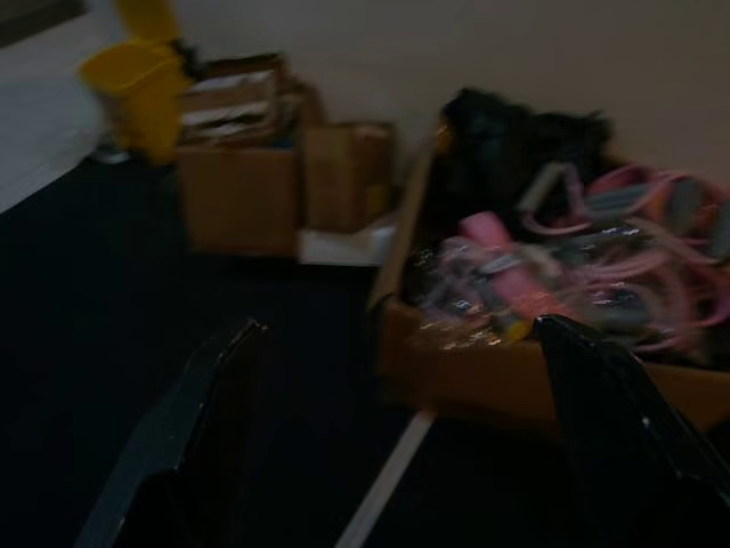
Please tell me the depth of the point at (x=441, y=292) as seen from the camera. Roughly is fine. 64cm.
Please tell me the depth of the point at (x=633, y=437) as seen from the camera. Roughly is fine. 7cm.
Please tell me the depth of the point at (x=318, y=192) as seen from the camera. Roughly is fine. 91cm.
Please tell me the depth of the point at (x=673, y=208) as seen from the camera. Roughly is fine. 67cm.
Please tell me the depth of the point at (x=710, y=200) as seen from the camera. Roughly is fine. 67cm.
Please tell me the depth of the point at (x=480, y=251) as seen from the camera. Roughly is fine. 63cm.
